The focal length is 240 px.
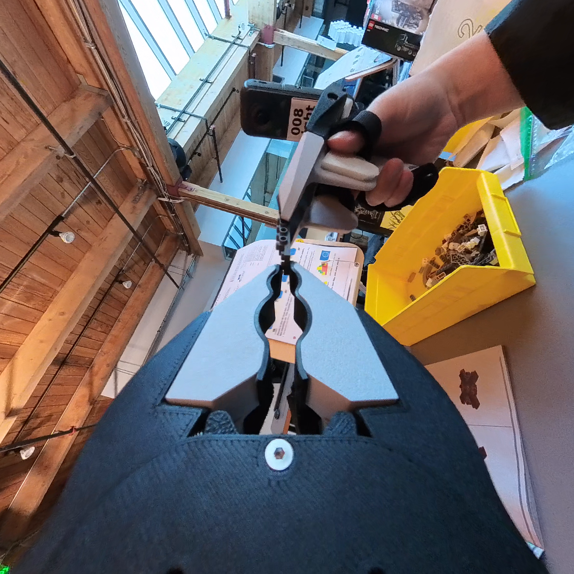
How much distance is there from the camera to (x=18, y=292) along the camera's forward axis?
7.659ft

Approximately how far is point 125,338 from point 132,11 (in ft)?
16.545

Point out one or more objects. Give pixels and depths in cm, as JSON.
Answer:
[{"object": "grey table", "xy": [552, 279], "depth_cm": 28.1}, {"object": "printed instruction booklet", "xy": [484, 419], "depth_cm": 31.0}, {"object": "small black brick assembly", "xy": [283, 240], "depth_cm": 14.3}, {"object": "yellow bin", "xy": [435, 310], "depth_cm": 38.3}]

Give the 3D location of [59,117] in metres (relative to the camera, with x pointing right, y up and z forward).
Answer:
(-2.033, 1.513, 2.151)

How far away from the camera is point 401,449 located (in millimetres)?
54

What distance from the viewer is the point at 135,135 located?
2660mm

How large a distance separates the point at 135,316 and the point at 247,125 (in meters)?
4.526

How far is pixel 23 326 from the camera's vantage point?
249.0 cm

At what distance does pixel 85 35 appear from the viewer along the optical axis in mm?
1923

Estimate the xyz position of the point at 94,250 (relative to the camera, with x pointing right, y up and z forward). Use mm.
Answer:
(-2392, 451, 2990)

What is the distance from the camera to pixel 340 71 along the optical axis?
48.85 inches

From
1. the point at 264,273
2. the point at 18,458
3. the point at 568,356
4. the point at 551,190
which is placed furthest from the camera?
the point at 18,458

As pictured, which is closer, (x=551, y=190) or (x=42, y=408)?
(x=551, y=190)

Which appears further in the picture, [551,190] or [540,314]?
[551,190]

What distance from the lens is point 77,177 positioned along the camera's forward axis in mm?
2577

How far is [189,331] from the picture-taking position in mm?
86

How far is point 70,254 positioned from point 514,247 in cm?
371.5

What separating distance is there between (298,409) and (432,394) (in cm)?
53.3
